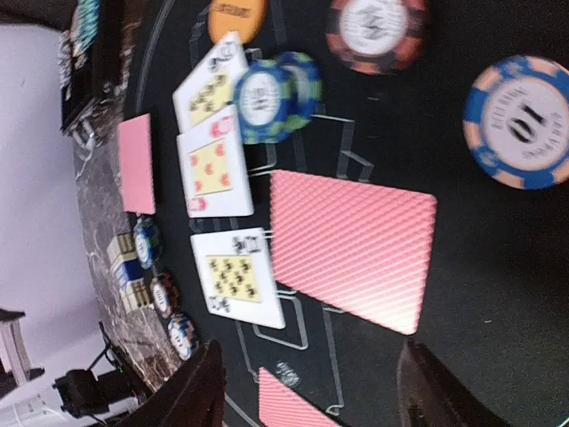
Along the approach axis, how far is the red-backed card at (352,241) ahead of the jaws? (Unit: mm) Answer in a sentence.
Moving straight along its axis, the tool tip reaches the level of the red-backed card at (352,241) after 65 mm.
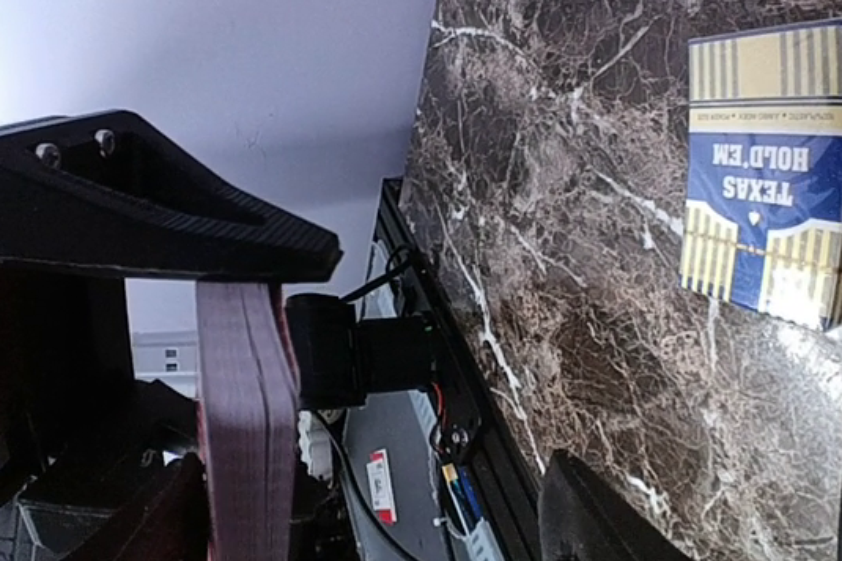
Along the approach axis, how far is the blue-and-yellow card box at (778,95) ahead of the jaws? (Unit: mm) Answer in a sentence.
Moving straight along its axis, the tool tip reaches the level of the blue-and-yellow card box at (778,95) after 72 mm.
